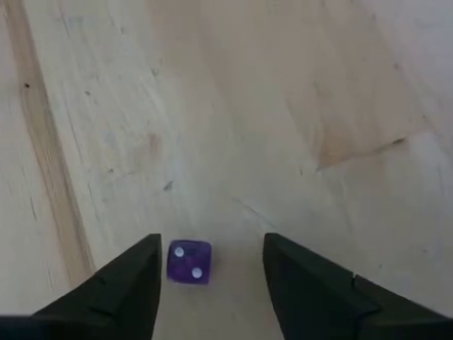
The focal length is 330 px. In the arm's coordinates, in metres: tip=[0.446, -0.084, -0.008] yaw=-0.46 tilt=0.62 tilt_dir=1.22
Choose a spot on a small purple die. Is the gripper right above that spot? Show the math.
Small purple die: pixel (189, 262)
Going straight down, the gripper lands at: (215, 247)
Error right in the picture ≈ -0.009 m
Error up in the picture ≈ -0.005 m
Picture right, in the arm's axes = (cos(yaw), sin(yaw)) = (cos(-0.46), sin(-0.46)) = (0.896, -0.444)
Picture up, in the arm's axes = (-sin(yaw), cos(yaw)) = (0.444, 0.896)
Move = error right · picture right + error up · picture up = -0.009 · (0.896, -0.444) + (-0.005) · (0.444, 0.896) = (-0.010, 0.000) m
Target = tip + move = (0.446, -0.084) + (-0.010, 0.000) = (0.436, -0.084) m
Distance to move = √((-0.010)² + 0.000²) = 0.010 m
Lined up (within 0.02 m)? 0.010 < 0.02, so yes
